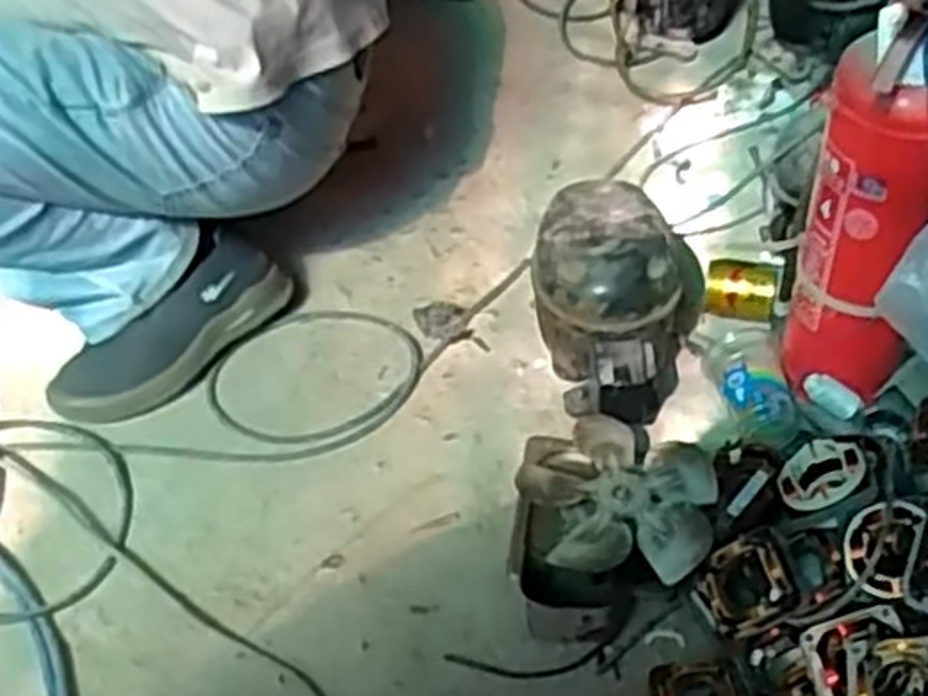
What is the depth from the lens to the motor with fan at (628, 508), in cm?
104.2
